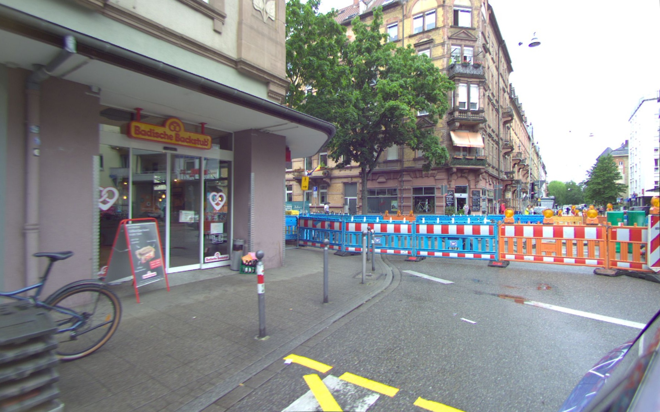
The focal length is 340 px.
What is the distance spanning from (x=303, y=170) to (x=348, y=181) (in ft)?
18.7

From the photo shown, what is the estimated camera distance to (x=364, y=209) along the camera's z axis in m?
25.6

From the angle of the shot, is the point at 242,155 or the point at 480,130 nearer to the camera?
the point at 242,155

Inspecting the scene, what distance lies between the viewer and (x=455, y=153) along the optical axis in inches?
1025

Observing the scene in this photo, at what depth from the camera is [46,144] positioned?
435cm

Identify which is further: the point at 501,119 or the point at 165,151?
the point at 501,119

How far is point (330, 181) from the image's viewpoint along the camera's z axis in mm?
33548

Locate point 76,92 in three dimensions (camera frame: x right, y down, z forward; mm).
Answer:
(-3378, -1432, 4636)

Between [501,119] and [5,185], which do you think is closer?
[5,185]

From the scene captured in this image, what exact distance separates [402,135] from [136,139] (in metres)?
20.3

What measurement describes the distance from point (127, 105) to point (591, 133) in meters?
39.9

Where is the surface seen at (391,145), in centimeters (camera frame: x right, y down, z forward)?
(464, -387, 2416)

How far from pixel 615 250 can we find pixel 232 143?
37.3 feet

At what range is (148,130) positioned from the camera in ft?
19.4

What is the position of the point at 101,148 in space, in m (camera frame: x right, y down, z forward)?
(-3.19, -0.73, 4.85)

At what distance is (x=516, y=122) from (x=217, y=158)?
5163cm

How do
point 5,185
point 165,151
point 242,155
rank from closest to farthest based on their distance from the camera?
point 5,185 → point 165,151 → point 242,155

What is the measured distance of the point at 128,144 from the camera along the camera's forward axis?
19.1 feet

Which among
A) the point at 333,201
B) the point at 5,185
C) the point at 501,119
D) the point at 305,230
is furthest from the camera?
the point at 501,119

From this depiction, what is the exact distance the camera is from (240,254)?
7.11m

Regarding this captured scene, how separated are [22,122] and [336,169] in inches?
1163

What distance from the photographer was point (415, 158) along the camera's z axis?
93.1 feet

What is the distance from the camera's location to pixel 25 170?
417 centimetres
